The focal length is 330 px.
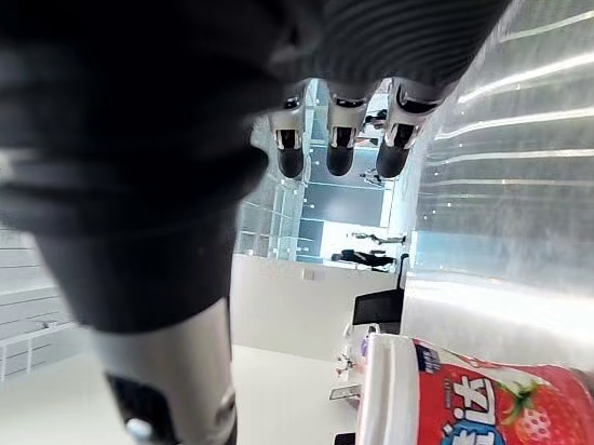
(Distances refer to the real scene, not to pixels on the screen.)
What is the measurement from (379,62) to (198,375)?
8.6cm

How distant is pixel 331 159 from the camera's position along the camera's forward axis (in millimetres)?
189

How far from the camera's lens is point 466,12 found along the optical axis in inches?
2.87

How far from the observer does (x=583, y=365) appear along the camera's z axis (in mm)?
141

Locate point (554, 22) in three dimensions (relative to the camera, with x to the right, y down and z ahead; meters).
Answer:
(0.158, -0.123, 0.209)

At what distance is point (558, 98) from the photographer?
0.632 ft

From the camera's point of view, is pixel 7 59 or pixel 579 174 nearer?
pixel 7 59

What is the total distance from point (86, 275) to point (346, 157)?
0.500 ft

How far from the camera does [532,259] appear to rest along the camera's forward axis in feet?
0.649

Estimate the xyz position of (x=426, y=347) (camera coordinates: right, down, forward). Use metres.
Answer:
(0.053, 0.051, 0.132)

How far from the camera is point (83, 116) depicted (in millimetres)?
43

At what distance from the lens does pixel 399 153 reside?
0.526ft

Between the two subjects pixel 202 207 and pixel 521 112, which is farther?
pixel 521 112

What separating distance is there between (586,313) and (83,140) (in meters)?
0.193

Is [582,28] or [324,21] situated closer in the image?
[324,21]

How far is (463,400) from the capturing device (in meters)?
0.114

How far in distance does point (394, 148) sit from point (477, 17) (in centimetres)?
8.4

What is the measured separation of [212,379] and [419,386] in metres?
0.082

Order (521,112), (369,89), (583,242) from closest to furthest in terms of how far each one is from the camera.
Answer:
1. (369,89)
2. (583,242)
3. (521,112)

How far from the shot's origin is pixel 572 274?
0.160 meters

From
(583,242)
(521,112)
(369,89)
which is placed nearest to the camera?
(369,89)

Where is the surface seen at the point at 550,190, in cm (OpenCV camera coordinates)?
(14.3, -1.8, 18.9)
